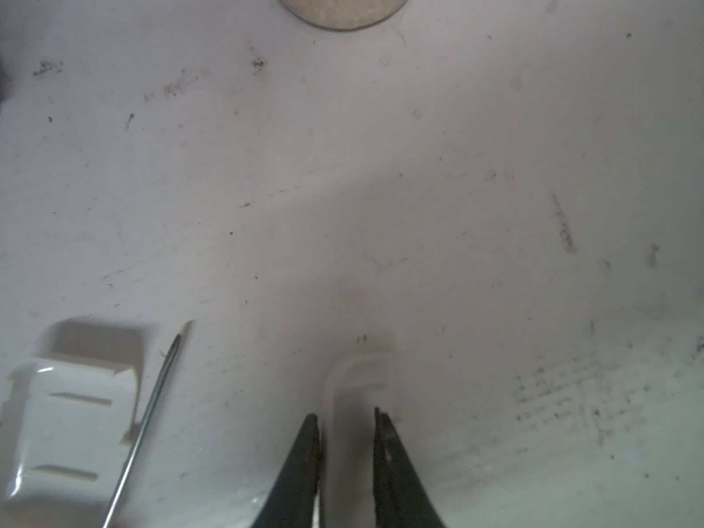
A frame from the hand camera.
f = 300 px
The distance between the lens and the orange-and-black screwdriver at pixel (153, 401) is 10.4 centimeters.
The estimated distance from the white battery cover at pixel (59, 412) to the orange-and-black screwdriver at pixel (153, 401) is 3.3 centimeters.
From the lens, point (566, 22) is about 11.6 centimeters away.
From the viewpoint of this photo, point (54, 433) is 10.2 centimeters away.
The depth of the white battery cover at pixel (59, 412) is 10.3 centimeters.
